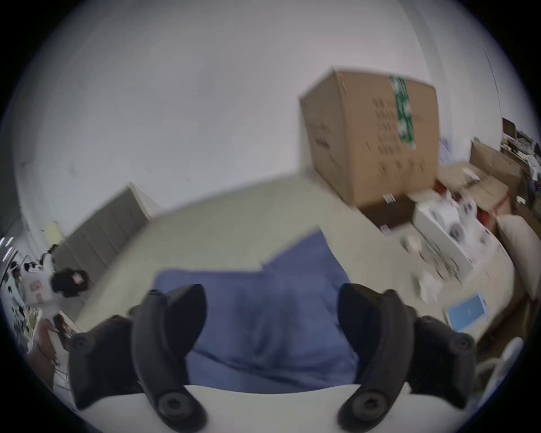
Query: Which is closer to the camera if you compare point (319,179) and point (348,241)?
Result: Point (348,241), it seems.
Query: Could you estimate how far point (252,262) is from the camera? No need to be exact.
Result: Somewhere near 0.48 m.
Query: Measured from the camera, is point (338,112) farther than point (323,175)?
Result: No.
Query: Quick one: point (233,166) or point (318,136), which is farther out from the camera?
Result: Point (233,166), by depth.
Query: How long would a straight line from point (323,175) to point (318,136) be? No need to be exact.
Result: Roughly 0.21 m in a straight line.
